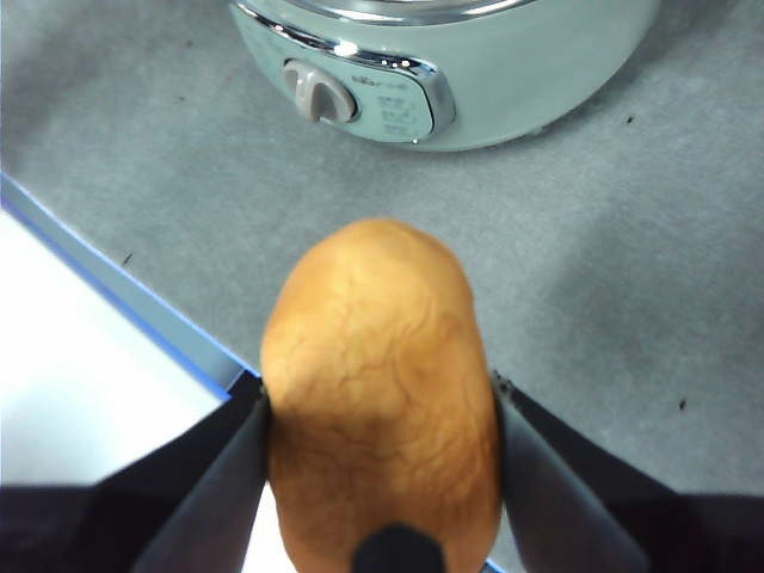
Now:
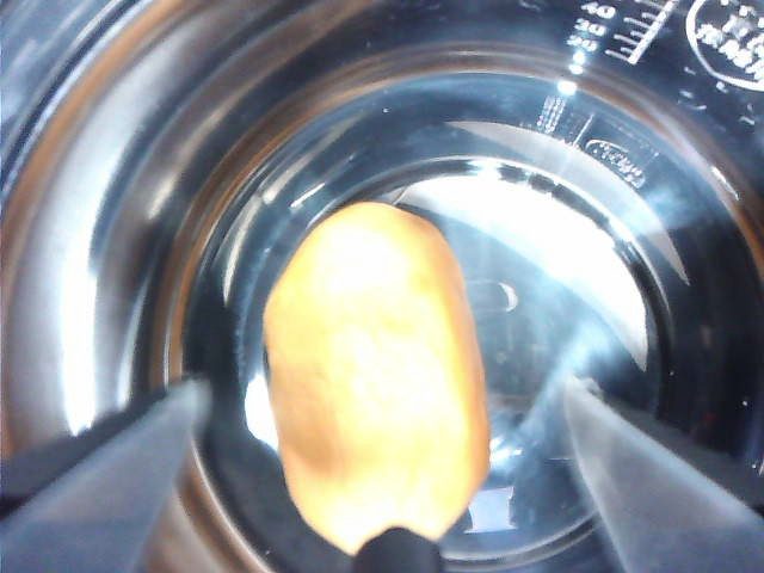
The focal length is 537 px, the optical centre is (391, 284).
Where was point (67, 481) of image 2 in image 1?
on the gripper
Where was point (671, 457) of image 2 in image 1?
on the gripper
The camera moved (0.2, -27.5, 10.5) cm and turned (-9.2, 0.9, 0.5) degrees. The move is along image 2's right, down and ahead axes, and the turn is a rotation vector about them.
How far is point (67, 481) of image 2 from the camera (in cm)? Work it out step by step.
In image 1: it moves with the camera, so can't triangulate
Estimated depth ≈ 7.6 cm
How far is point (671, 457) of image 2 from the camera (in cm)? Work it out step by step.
In image 1: it moves with the camera, so can't triangulate
Estimated depth ≈ 9.1 cm
